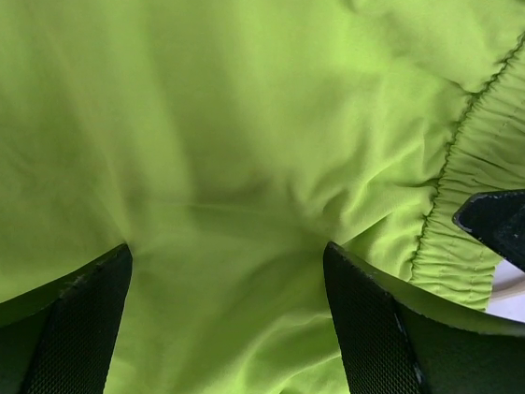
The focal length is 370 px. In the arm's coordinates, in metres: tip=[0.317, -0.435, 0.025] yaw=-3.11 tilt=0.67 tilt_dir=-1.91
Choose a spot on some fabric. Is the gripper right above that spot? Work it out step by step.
Fabric: at (227, 127)
Going straight down, the gripper lands at: (223, 250)
Gap right in the picture ≈ 0.001 m
Gap up in the picture ≈ 0.050 m
Picture right, in the arm's axes = (cos(yaw), sin(yaw)) = (cos(-3.11), sin(-3.11)) = (-1.000, -0.032)
Picture up, in the arm's axes = (-sin(yaw), cos(yaw)) = (0.032, -1.000)
Move = gap right × picture right + gap up × picture up = 0.001 × (-1.000, -0.032) + 0.050 × (0.032, -1.000) = (0.001, -0.050) m
New position = tip + move = (0.317, -0.435) + (0.001, -0.050) = (0.318, -0.485) m
Distance to move = √(0.001² + (-0.050)²) = 0.050 m
Lined up (within 0.02 m)? 0.050 ≥ 0.02, so no
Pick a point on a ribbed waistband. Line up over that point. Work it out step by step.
Ribbed waistband: at (453, 266)
Going straight down, the gripper lands at: (223, 250)
Gap right in the picture ≈ 0.100 m
Gap up in the picture ≈ -0.012 m
Picture right, in the arm's axes = (cos(yaw), sin(yaw)) = (cos(-3.11), sin(-3.11)) = (-1.000, -0.032)
Picture up, in the arm's axes = (-sin(yaw), cos(yaw)) = (0.032, -1.000)
Move = gap right × picture right + gap up × picture up = 0.100 × (-1.000, -0.032) + (-0.012) × (0.032, -1.000) = (-0.100, 0.009) m
New position = tip + move = (0.317, -0.435) + (-0.100, 0.009) = (0.217, -0.426) m
Distance to move = √((-0.100)² + 0.009²) = 0.100 m
Lined up before the move (within 0.02 m)? 0.100 ≥ 0.02, so no
